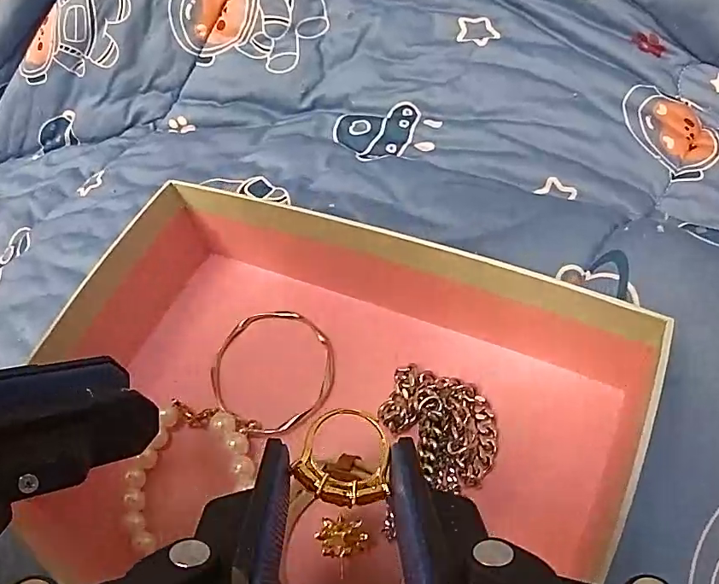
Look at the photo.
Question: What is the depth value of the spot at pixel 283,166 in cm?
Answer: 28.5 cm

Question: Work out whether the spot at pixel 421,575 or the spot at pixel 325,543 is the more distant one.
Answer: the spot at pixel 325,543

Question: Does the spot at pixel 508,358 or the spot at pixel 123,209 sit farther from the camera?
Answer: the spot at pixel 123,209

